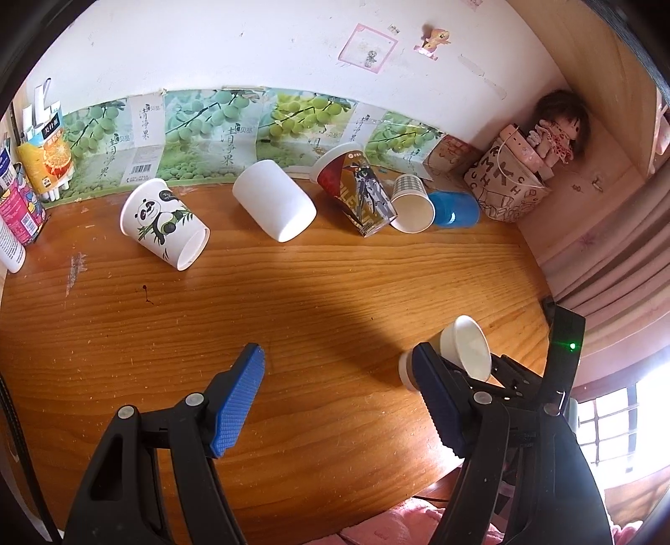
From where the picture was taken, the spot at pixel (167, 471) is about 14.7 cm away.
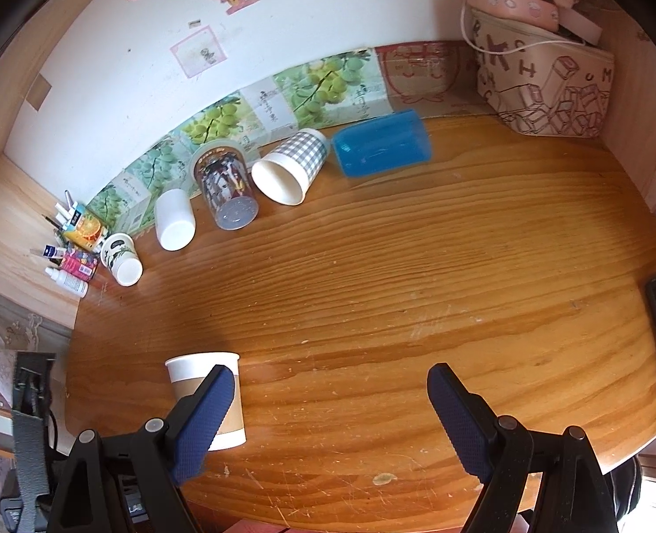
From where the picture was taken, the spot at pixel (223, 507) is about 18.1 cm away.
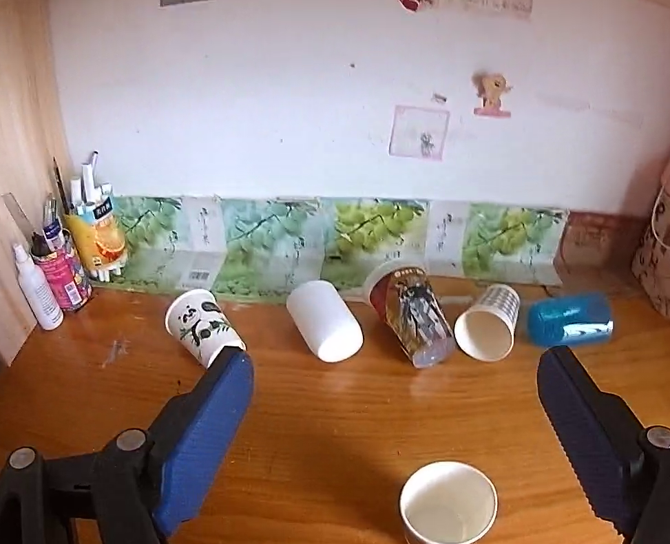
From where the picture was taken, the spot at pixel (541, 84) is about 46.2 cm away.
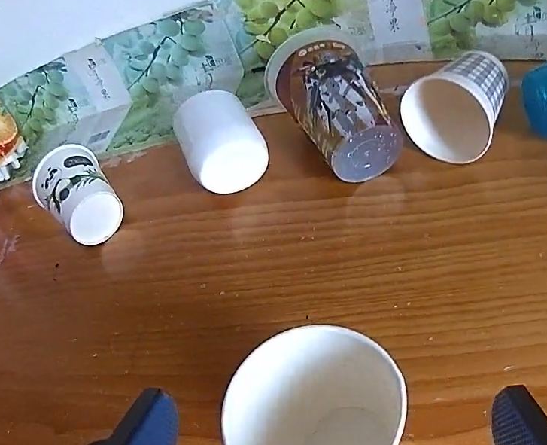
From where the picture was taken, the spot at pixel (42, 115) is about 60.6 cm away.
